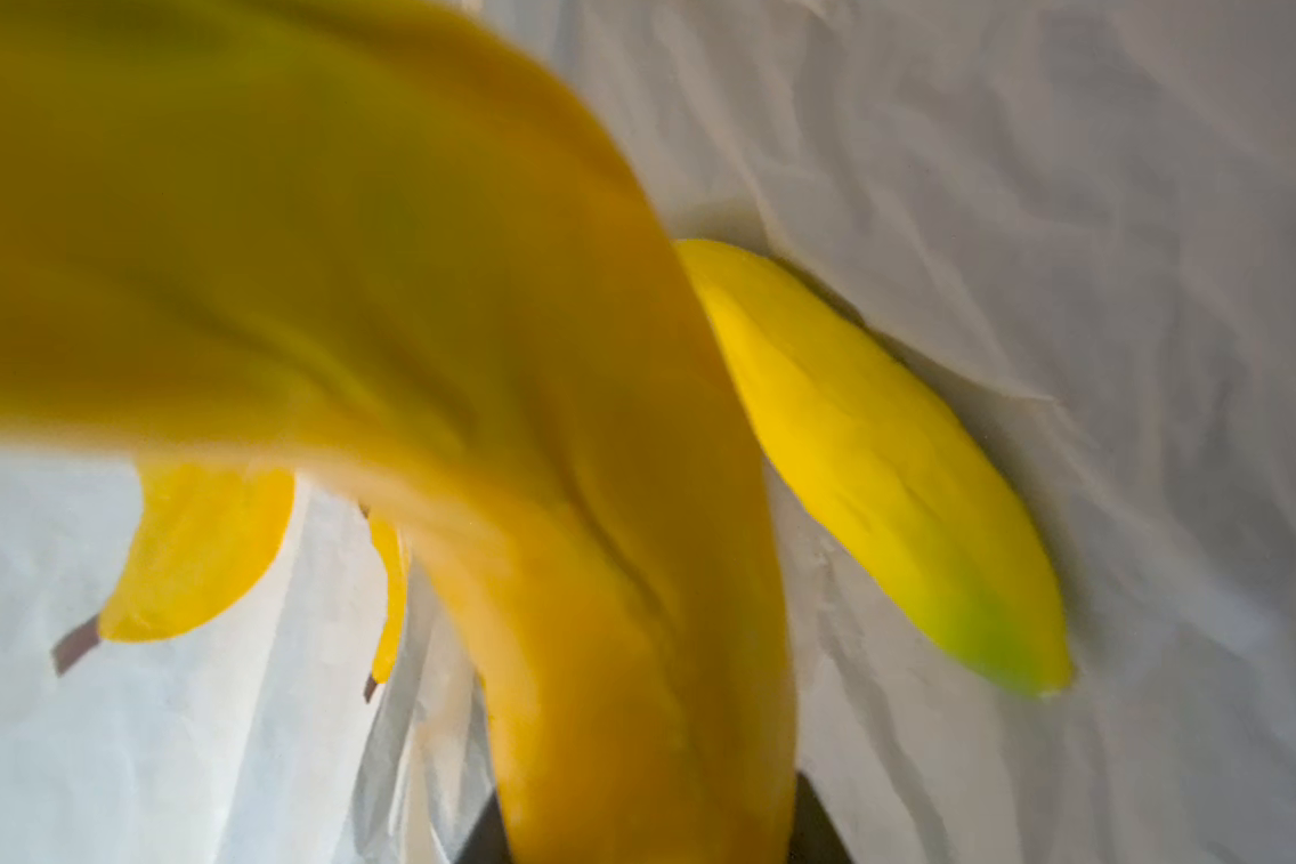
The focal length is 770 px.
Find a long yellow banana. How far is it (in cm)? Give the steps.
Location: (883, 467)
Opposite edges: (816, 518), (940, 400)
Size in the image = sqrt((940 - 816)^2 + (518 - 400)^2) = 171 px
Actual size ≈ 3.4 cm
Depth = focal length * actual size / size in the image = 770 * 3.4 / 171 = 15.3 cm
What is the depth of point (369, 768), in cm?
29.9
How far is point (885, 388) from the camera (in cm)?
15.7
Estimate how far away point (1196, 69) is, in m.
0.116
